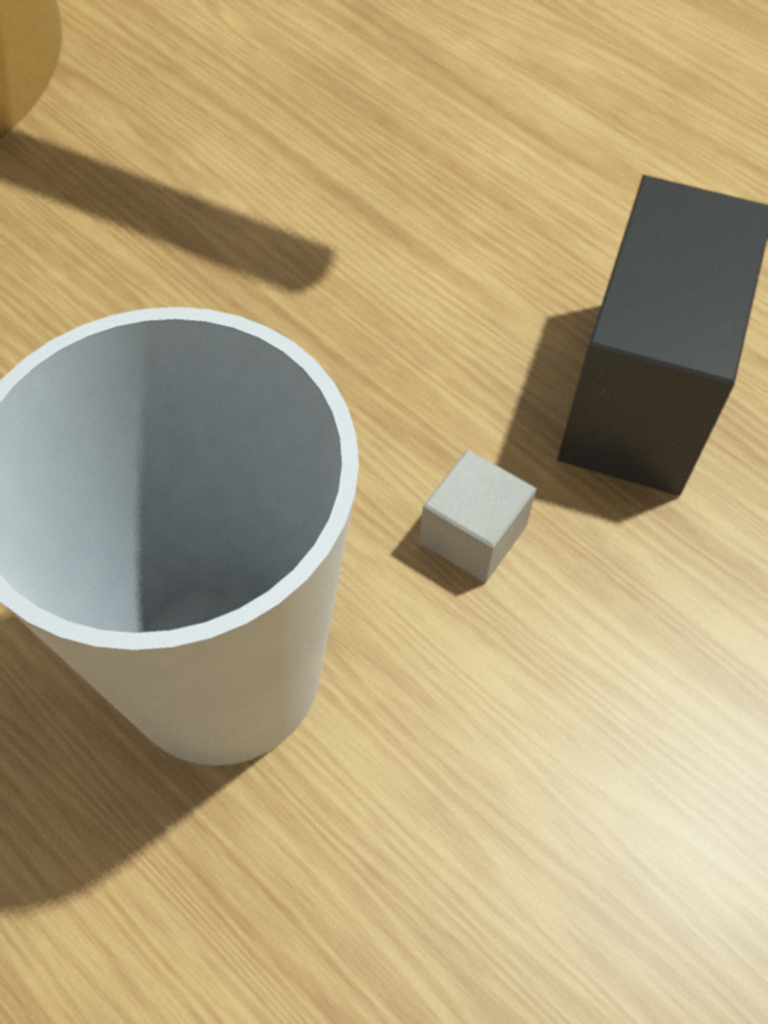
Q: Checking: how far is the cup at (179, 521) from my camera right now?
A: 27 centimetres
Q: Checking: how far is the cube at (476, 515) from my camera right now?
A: 29 centimetres
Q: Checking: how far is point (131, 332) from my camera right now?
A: 22 centimetres
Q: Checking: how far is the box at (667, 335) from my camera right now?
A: 28 centimetres
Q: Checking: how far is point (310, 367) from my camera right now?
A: 21 centimetres
